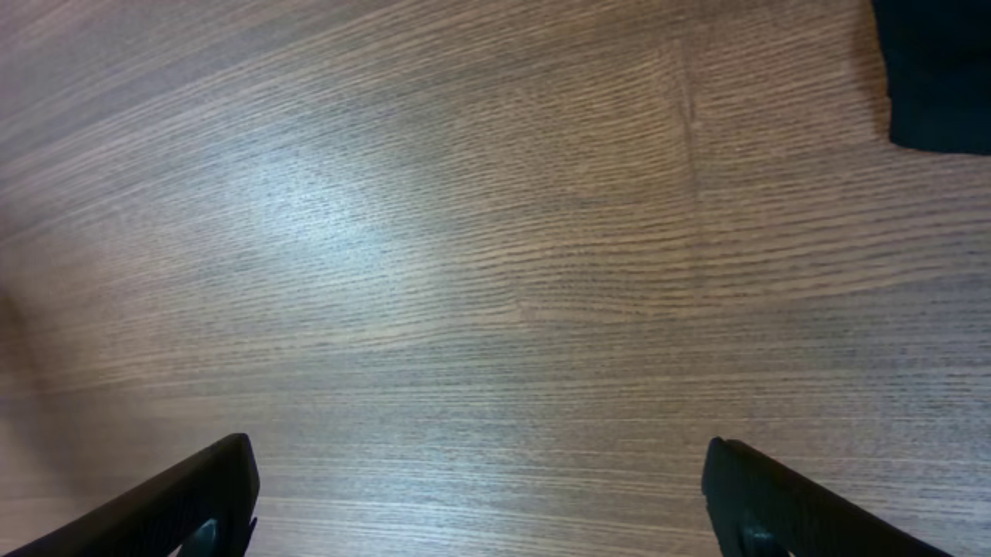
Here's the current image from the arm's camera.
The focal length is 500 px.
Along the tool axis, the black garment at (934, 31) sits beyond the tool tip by 10.1 cm.
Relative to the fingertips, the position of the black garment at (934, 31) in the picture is higher.
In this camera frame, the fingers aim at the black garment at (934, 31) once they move up.
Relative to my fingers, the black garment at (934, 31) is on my right.
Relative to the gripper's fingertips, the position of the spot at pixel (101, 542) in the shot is lower.
